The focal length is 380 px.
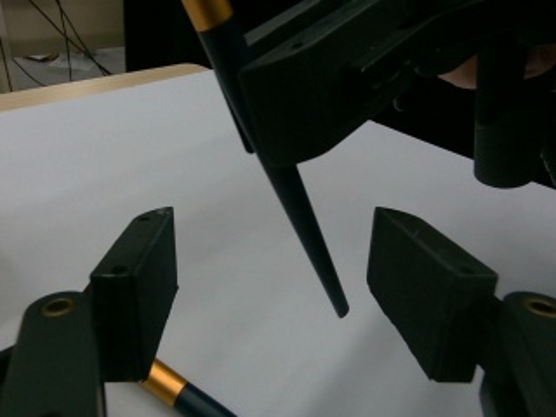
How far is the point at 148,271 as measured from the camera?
7.7 centimetres

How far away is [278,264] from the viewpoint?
25.6 centimetres

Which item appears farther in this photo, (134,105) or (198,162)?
(134,105)

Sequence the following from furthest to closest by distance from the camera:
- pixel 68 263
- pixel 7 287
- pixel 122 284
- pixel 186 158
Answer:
pixel 186 158, pixel 68 263, pixel 7 287, pixel 122 284

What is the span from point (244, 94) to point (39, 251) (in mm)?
208

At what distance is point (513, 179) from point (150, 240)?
0.172 m

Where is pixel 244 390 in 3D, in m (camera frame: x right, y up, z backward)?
(-0.017, -0.088, -0.181)

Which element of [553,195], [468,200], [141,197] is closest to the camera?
[141,197]

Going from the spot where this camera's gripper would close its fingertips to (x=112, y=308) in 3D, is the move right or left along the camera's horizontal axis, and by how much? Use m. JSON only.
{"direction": "left", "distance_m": 0.031}

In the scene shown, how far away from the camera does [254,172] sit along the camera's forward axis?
1.138 ft

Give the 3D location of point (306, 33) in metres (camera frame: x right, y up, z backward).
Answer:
(0.006, 0.037, -0.081)

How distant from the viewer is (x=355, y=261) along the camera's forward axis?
0.276m

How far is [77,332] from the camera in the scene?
58mm

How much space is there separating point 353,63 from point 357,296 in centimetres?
19.2

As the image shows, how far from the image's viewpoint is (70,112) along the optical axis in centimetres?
37.5

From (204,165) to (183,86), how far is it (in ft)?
0.667

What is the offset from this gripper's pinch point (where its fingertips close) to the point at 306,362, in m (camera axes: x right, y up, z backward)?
(0.016, -0.074, -0.088)

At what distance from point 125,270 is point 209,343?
0.460 ft

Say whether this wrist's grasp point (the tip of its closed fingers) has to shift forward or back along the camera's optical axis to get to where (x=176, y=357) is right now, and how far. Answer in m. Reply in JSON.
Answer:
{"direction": "forward", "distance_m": 0.073}

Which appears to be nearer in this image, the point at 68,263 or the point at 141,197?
the point at 68,263

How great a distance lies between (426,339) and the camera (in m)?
0.082

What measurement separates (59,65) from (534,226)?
2465 millimetres

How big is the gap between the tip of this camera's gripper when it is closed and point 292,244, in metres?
0.164

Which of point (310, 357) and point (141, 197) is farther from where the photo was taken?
point (141, 197)

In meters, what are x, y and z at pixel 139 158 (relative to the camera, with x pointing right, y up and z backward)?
(-0.124, 0.044, -0.328)

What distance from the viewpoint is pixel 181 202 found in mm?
289

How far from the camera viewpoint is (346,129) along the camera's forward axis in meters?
0.085
